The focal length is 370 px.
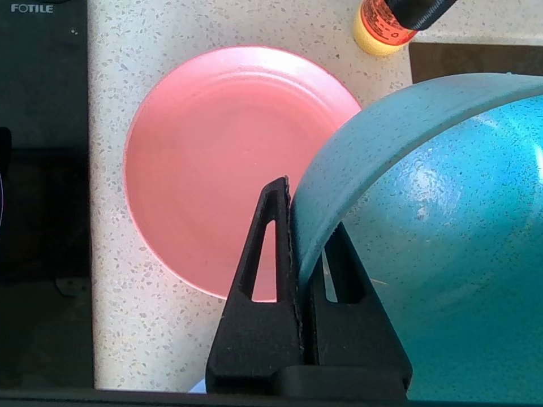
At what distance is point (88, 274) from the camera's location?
0.275 metres

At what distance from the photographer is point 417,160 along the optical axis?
0.150 meters

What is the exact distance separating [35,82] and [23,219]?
0.364 feet

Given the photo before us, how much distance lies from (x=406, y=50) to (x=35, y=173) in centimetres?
34.6

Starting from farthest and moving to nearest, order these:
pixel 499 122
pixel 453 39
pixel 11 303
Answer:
pixel 453 39 > pixel 11 303 > pixel 499 122

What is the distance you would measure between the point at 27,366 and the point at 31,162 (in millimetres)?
155

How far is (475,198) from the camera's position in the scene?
0.521 feet

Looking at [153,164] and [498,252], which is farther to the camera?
[153,164]

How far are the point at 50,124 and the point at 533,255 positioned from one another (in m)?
0.326

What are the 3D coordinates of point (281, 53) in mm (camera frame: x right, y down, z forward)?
(9, -126, 310)

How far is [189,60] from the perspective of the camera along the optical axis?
0.292 metres

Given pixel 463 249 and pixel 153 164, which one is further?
pixel 153 164

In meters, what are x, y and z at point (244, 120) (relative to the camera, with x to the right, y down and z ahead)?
(-0.023, -0.071, 0.315)

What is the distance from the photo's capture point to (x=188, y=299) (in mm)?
288

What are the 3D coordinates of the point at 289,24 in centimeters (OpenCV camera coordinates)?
(1.7, -16.2, 33.4)

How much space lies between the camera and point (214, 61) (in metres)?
0.300

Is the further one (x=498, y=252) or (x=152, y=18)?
(x=152, y=18)

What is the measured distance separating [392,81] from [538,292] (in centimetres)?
24.3

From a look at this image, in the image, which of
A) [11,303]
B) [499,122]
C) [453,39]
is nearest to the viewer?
[499,122]

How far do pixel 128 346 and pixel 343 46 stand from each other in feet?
1.037

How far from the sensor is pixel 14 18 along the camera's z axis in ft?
0.947

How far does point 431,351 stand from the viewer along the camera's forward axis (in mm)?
162

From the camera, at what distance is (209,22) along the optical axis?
319 mm
